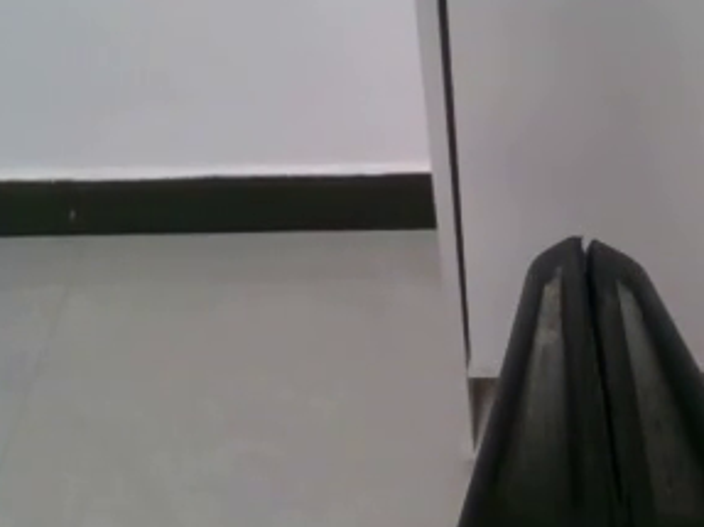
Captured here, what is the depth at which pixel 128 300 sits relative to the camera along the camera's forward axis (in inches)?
32.97

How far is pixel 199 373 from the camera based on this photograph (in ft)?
2.539

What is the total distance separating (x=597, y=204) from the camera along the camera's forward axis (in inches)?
16.88

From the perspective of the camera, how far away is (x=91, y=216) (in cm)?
87.5

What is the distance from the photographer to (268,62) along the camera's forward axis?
0.734 metres

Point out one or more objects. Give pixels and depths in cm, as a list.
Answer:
- pale grey tiled floor [82,464]: 73.8 cm

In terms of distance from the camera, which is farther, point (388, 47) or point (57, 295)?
point (57, 295)

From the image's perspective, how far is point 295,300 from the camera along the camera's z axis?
806 millimetres

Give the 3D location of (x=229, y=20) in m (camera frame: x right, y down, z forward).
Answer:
(-0.099, -0.202, 0.711)

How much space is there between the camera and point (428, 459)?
685 millimetres

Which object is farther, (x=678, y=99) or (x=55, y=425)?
(x=55, y=425)

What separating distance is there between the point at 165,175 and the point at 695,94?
0.579 m

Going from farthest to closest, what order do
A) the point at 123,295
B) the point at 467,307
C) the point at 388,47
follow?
the point at 123,295, the point at 388,47, the point at 467,307

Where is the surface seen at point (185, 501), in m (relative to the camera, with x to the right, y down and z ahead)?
(-0.137, 0.201, 0.700)

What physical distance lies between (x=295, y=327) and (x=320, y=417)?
0.102m

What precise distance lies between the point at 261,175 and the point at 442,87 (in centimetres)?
46.0

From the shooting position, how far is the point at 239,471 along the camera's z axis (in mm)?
709

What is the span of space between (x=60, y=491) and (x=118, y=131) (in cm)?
32.9
